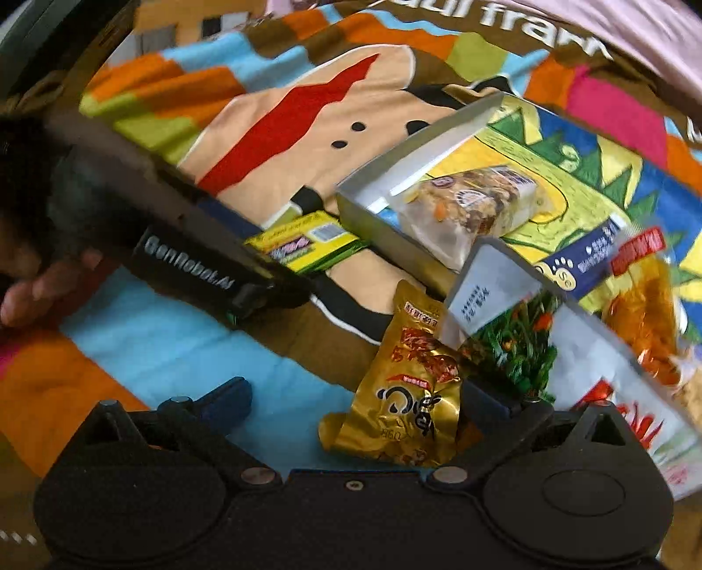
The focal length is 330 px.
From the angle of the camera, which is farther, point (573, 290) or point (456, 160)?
point (456, 160)

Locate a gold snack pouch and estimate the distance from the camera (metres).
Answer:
(408, 395), 0.133 metres

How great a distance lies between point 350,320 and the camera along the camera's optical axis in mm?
168

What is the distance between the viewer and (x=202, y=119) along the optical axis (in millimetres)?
238

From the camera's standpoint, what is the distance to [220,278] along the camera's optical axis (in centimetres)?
10.6

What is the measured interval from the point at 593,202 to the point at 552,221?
0.062 meters

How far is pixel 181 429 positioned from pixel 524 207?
21.0 cm

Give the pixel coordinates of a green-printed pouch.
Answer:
(513, 347)

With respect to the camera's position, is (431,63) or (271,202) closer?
(271,202)

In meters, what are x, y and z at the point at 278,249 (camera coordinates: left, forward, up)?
(0.045, 0.186, 0.031)

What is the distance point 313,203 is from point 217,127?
0.133 meters

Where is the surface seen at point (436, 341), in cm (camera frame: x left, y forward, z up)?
(-3.9, 15.3, -1.9)

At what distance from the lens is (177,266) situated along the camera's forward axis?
0.093 m

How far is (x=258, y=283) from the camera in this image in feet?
0.382

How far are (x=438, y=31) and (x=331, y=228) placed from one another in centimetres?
32.1

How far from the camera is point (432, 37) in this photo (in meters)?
0.285

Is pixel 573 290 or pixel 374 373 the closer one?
pixel 374 373

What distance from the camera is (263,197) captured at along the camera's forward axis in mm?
212

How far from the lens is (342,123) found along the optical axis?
0.263m
